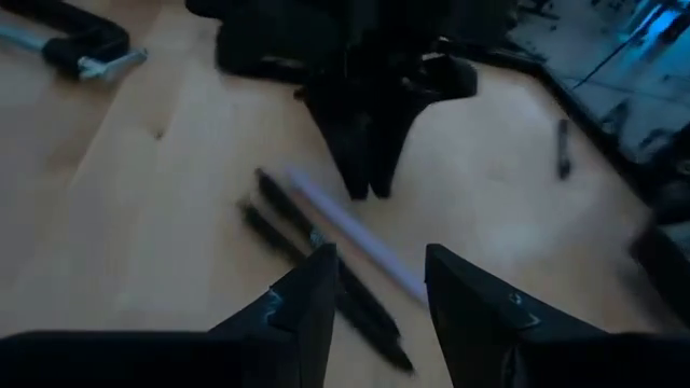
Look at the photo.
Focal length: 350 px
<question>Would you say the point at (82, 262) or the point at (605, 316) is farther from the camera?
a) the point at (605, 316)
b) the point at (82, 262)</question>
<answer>a</answer>
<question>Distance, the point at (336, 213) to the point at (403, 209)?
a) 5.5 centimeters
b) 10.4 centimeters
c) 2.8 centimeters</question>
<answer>a</answer>
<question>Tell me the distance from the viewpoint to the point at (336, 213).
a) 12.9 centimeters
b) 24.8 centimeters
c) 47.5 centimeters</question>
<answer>b</answer>
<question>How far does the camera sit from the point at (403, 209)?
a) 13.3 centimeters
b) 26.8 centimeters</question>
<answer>b</answer>
